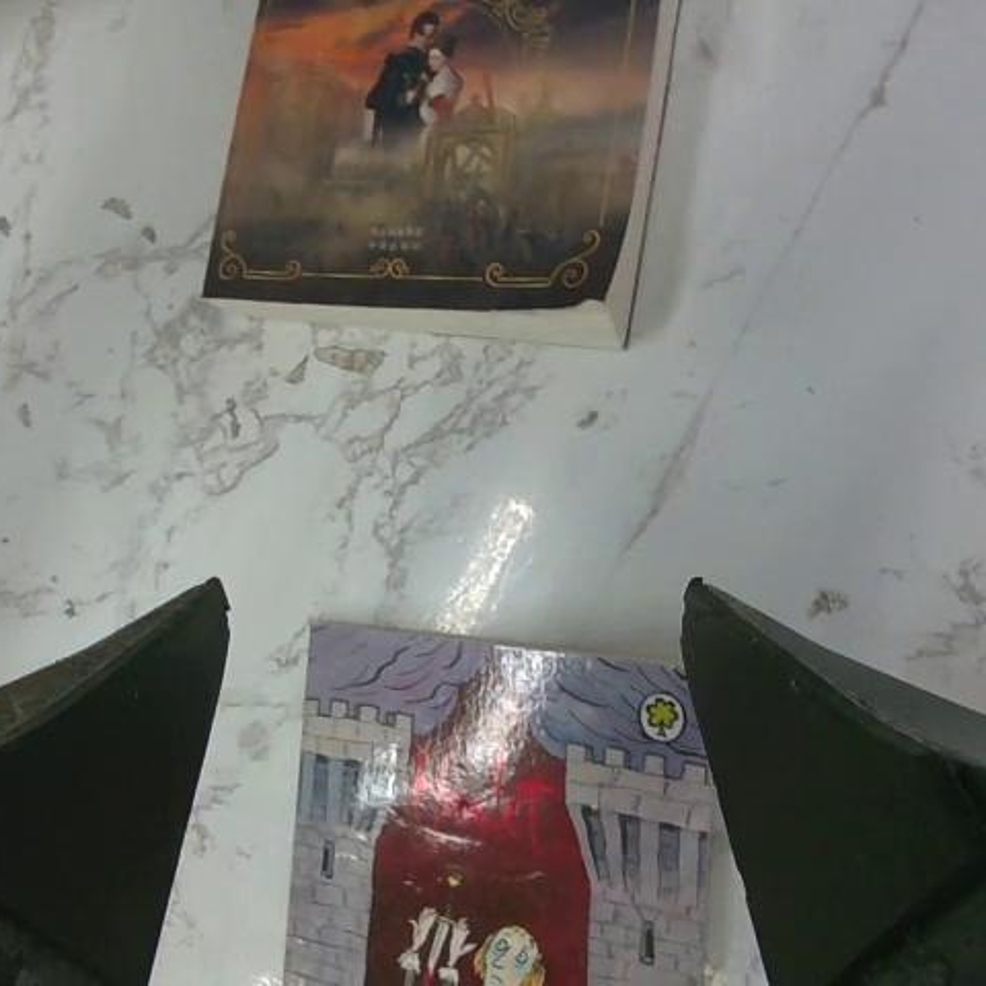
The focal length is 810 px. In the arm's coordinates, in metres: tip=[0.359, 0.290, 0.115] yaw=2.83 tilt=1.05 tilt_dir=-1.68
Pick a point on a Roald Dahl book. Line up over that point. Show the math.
Roald Dahl book: at (504, 802)
Going straight down, the gripper lands at: (564, 611)
Error right in the image ≈ -0.018 m
Error up in the image ≈ -0.055 m
Image right, in the arm's axes = (cos(yaw), sin(yaw)) = (cos(2.83), sin(2.83)) = (-0.952, 0.307)
Image up, in the arm's axes = (-sin(yaw), cos(yaw)) = (-0.307, -0.952)
Move = error right × image right + error up × image up = -0.018 × (-0.952, 0.307) + (-0.055) × (-0.307, -0.952) = (0.034, 0.047) m
Target = tip + move = (0.359, 0.290) + (0.034, 0.047) = (0.393, 0.337) m
Length of the move = √(0.034² + 0.047²) = 0.058 m
Lined up to begin with (within 0.02 m)? 0.058 ≥ 0.02, so no
